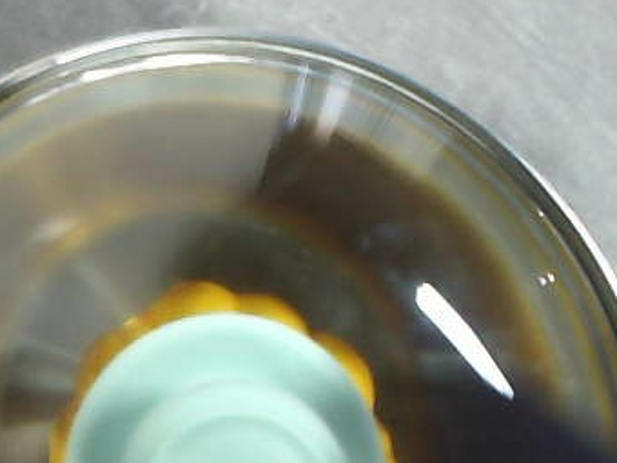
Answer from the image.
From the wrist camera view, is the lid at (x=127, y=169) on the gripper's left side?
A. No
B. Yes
B
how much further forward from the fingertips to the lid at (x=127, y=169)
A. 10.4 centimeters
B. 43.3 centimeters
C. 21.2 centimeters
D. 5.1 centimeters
D
